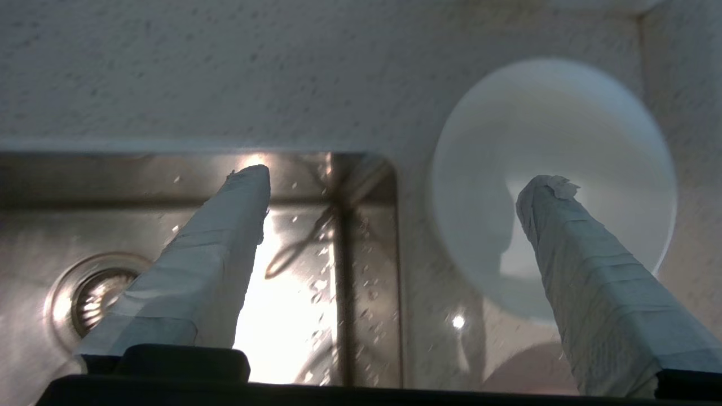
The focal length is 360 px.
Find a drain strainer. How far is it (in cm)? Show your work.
Pixel: (88, 288)
Edges: (51, 329), (123, 253)
Size in the image = sqrt((123 - 51)^2 + (329 - 253)^2) = 105 px
True size ≈ 9.9 cm
Distance = focal length * true size / size in the image = 360 * 9.9 / 105 = 33.9 cm
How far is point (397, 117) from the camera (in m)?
0.22
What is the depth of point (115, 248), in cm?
37.5
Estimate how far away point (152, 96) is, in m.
0.20
